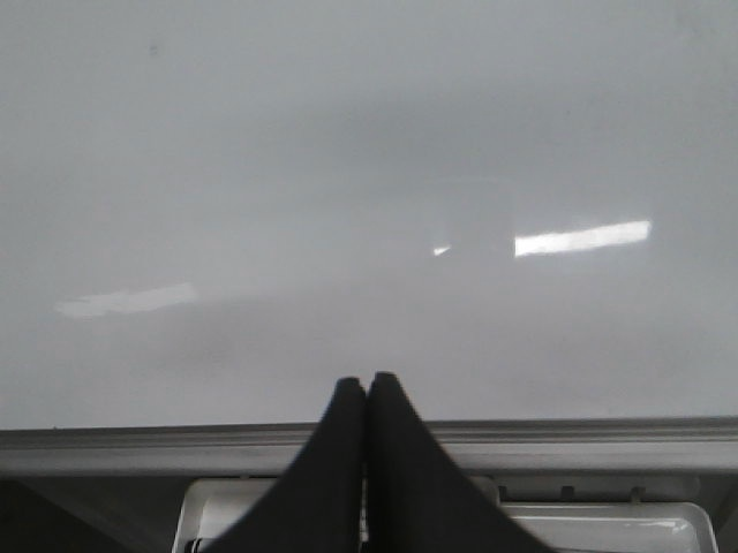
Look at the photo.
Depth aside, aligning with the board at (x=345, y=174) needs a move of 0.010 m to the left and 0.029 m up.
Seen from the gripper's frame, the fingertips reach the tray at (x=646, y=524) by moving 0.157 m to the right, 0.182 m down and 0.151 m forward.
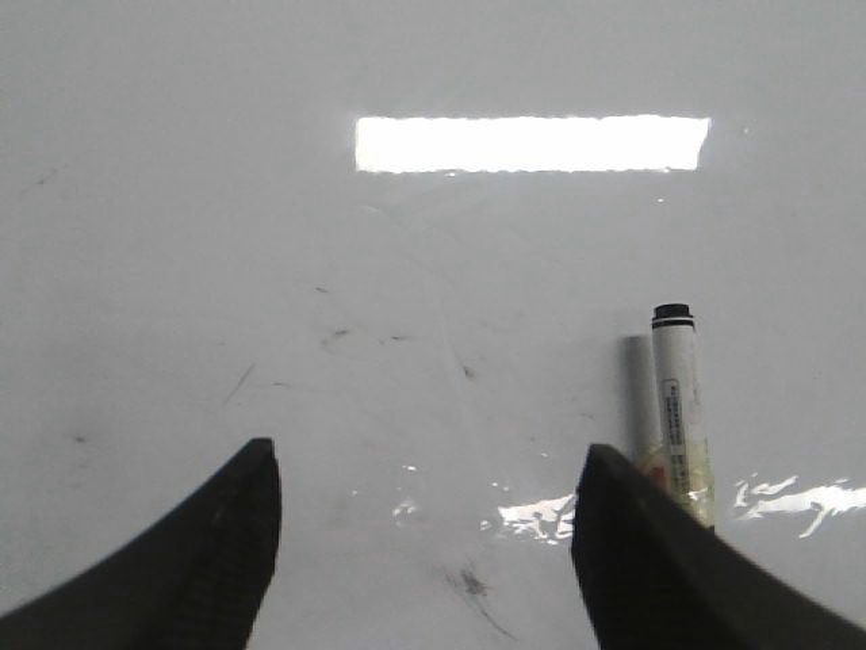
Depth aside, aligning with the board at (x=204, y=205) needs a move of 0.079 m to the left and 0.019 m up.
